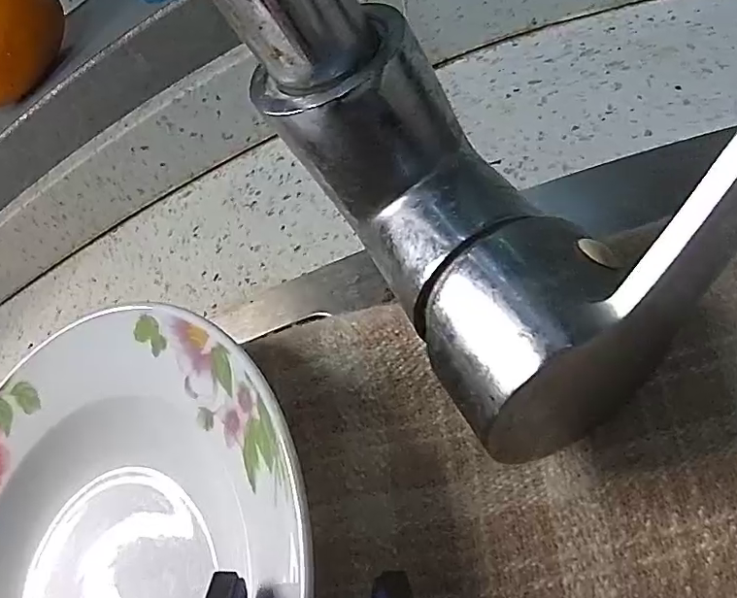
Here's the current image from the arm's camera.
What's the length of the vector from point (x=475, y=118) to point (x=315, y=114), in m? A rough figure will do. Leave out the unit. 0.14
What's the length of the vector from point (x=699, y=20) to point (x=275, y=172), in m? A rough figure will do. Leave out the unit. 0.21
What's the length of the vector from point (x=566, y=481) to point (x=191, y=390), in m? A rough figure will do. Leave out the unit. 0.10
